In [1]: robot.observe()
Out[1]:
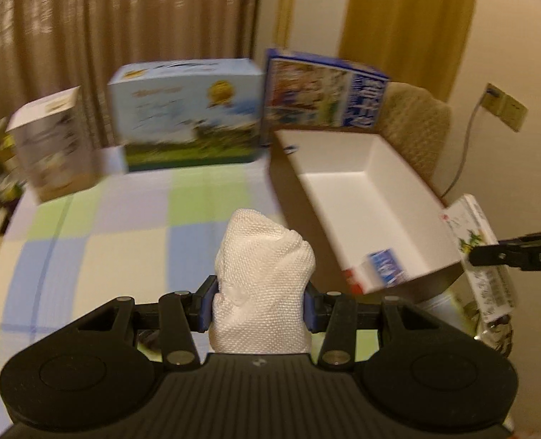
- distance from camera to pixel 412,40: 55.0 cm
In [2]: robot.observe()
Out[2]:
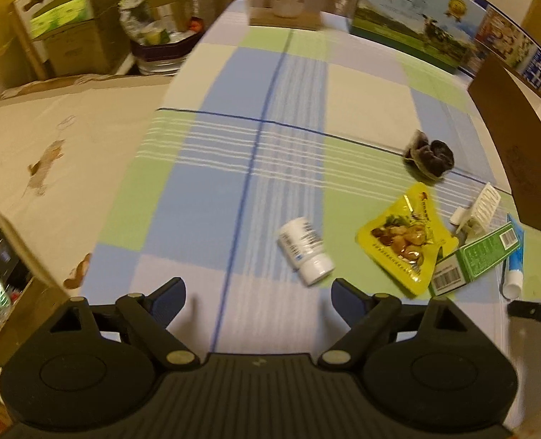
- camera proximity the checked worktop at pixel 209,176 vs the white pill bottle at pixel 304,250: the white pill bottle
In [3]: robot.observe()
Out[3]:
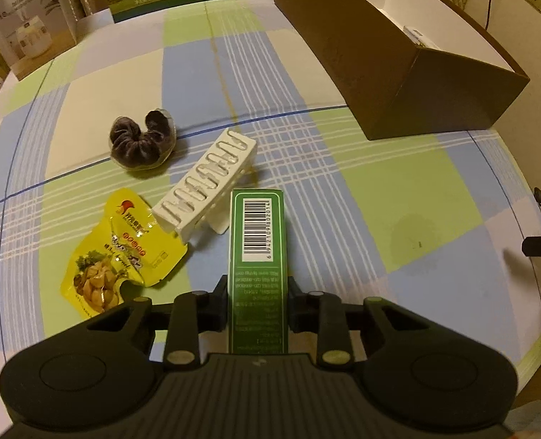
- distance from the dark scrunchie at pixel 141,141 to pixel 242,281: 14.3 cm
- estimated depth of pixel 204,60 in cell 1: 45.5 cm
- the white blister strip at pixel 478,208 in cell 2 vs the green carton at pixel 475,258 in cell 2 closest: the green carton
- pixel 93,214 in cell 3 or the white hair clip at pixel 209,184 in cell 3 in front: the white hair clip at pixel 209,184 in cell 3
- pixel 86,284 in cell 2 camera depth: 17.7 cm
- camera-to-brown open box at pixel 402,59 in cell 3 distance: 15.8 cm
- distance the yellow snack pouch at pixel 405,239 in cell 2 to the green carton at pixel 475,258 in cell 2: 6.8 cm
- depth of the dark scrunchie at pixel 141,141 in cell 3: 19.0 cm
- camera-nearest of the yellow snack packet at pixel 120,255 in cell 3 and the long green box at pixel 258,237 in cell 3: the long green box
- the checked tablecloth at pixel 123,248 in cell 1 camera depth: 36.9 cm
